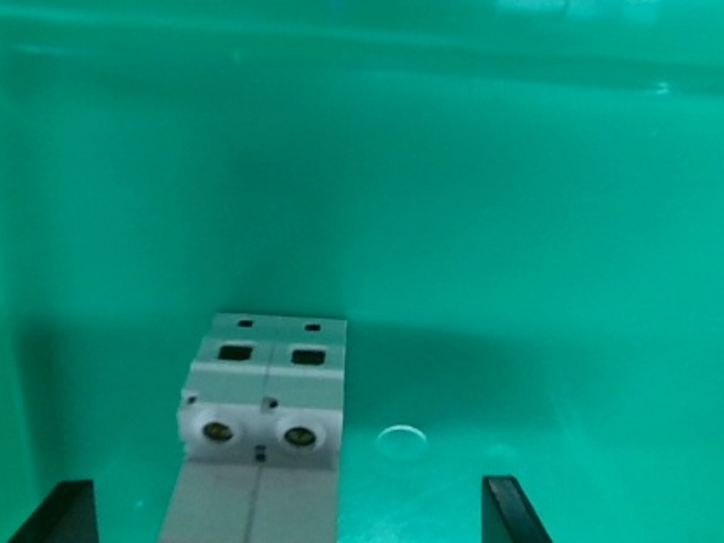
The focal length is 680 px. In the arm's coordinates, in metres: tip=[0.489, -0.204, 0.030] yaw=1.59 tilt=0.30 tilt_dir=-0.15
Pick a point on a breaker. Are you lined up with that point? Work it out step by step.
Breaker: pixel (260, 427)
Where the gripper would land: (288, 491)
Gap right in the picture: about -0.004 m
Gap up in the picture: about 0.026 m
Picture right, in the arm's axes = (cos(yaw), sin(yaw)) = (cos(1.59), sin(1.59)) = (-0.019, 1.000)
Picture up, in the arm's axes = (-sin(yaw), cos(yaw)) = (-1.000, -0.019)
Move = gap right * picture right + gap up * picture up = -0.004 * (-0.019, 1.000) + 0.026 * (-1.000, -0.019) = (-0.026, -0.004) m
Goal = tip + move = (0.489, -0.204) + (-0.026, -0.004) = (0.463, -0.208) m
Length of the move = sqrt((-0.026)^2 + (-0.004)^2) = 0.026 m
Lined up (within 0.02 m)? 0.026 >= 0.02, so no
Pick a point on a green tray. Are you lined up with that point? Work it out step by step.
Green tray: pixel (554, 174)
Where the gripper would land: (288, 491)
Gap right in the picture: about 0.062 m
Gap up in the picture: about 0.071 m
Picture right, in the arm's axes = (cos(yaw), sin(yaw)) = (cos(1.59), sin(1.59)) = (-0.019, 1.000)
Picture up, in the arm's axes = (-sin(yaw), cos(yaw)) = (-1.000, -0.019)
Move = gap right * picture right + gap up * picture up = 0.062 * (-0.019, 1.000) + 0.071 * (-1.000, -0.019) = (-0.072, 0.061) m
Goal = tip + move = (0.489, -0.204) + (-0.072, 0.061) = (0.417, -0.143) m
Length of the move = sqrt((-0.072)^2 + 0.061^2) = 0.094 m
Lined up (within 0.02 m)? 0.094 >= 0.02, so no
